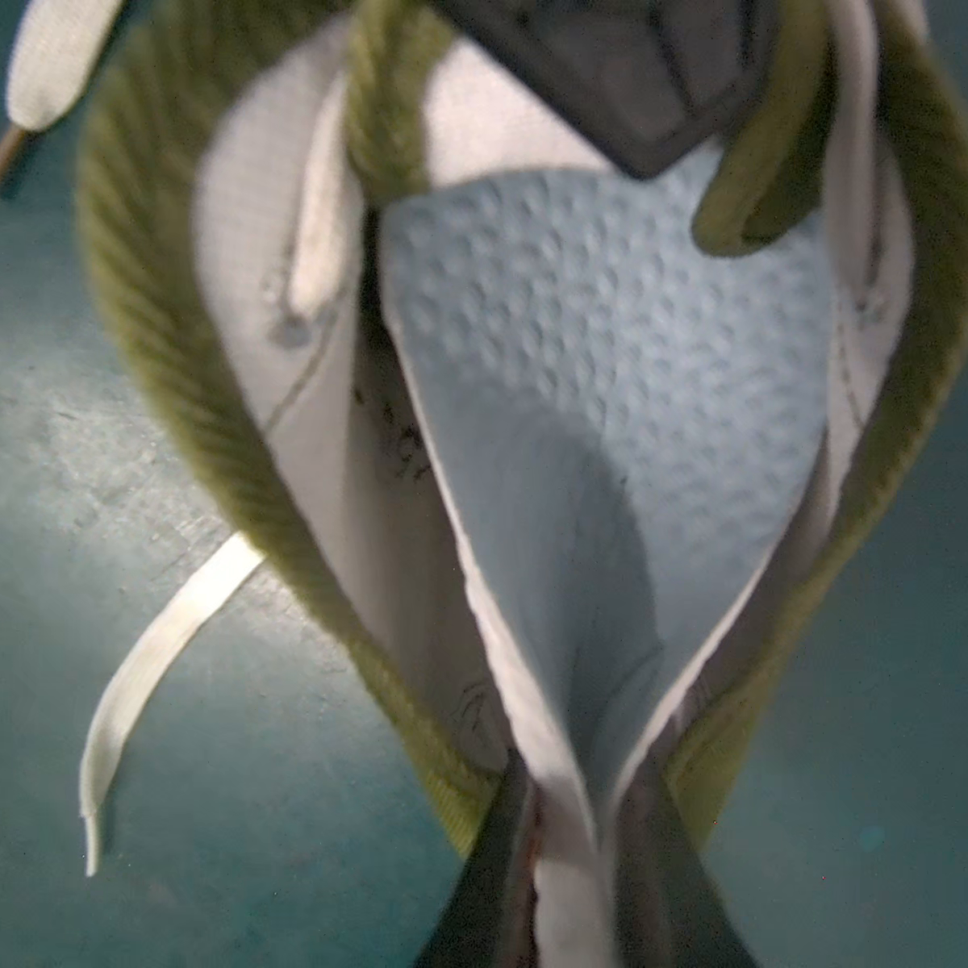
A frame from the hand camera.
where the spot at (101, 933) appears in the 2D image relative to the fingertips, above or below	Below
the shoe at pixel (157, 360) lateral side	Left
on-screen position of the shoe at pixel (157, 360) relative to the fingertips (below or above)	Above
